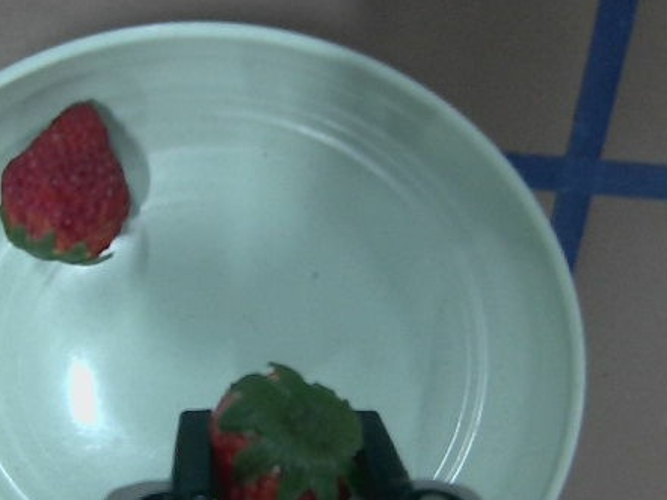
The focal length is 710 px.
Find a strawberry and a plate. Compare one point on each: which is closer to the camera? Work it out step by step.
Strawberry: pixel (65, 203), depth ≈ 16.3 cm
Plate: pixel (328, 225), depth ≈ 18.6 cm
Depths: 16.3 < 18.6
Closer to the camera: strawberry
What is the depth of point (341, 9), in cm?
17.7
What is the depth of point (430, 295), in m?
0.190
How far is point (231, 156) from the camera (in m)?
0.179
